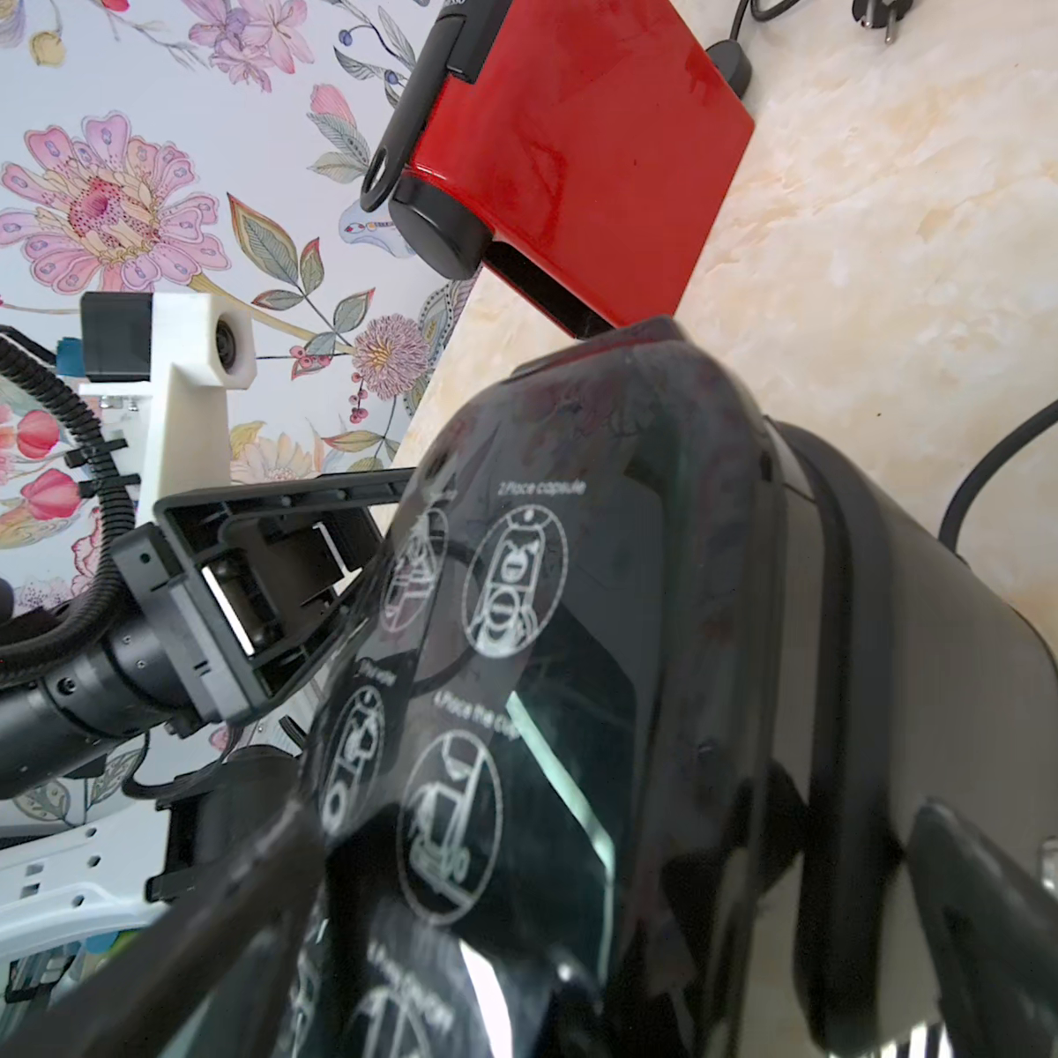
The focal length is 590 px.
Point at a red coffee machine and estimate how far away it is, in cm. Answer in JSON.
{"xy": [555, 160], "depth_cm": 35.8}
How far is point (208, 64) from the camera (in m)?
0.520
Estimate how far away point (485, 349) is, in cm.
60.6
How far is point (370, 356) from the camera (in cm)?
67.9
